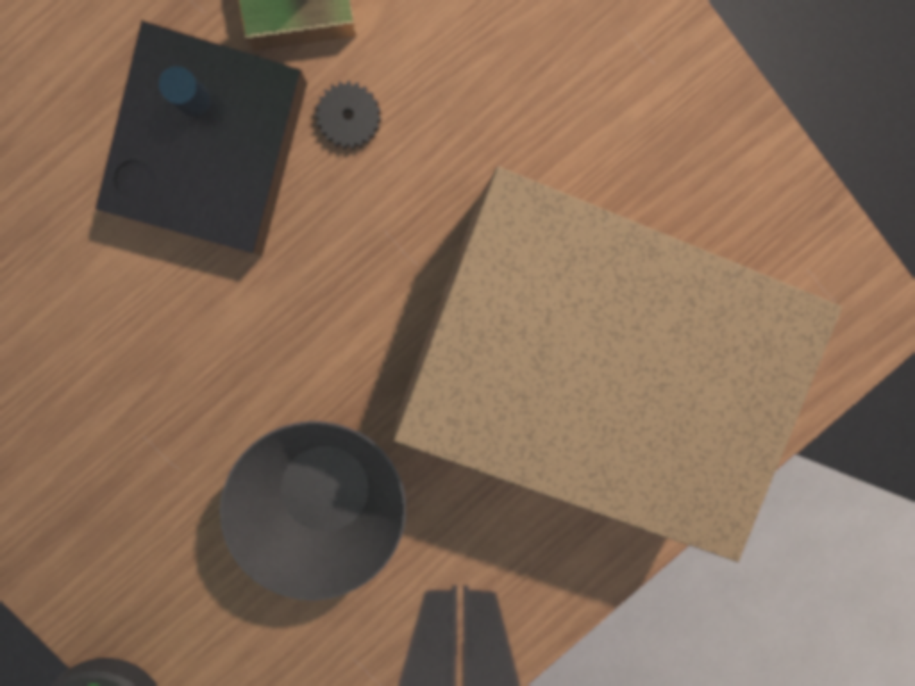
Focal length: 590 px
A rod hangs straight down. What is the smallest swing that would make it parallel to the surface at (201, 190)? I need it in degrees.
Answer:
90
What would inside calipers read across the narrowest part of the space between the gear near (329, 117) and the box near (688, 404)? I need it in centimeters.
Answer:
8.8
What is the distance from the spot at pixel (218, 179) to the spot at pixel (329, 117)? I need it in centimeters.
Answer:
9.0
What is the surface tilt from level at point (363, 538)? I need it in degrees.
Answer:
59
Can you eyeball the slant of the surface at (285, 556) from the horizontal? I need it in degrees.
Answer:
60
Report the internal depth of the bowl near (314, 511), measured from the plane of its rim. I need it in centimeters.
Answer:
4.8
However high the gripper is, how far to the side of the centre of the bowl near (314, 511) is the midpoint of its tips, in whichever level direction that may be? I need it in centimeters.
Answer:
12.0
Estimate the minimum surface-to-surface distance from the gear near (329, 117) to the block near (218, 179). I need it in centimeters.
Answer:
1.2
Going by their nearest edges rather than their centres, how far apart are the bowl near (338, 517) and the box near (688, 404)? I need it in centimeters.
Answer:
1.6
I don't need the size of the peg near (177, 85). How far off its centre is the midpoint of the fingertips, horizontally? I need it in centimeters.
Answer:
24.3
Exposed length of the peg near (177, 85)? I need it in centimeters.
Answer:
2.7
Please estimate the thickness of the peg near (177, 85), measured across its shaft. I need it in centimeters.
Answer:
2.3
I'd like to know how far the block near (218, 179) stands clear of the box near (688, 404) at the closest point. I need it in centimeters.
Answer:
13.5
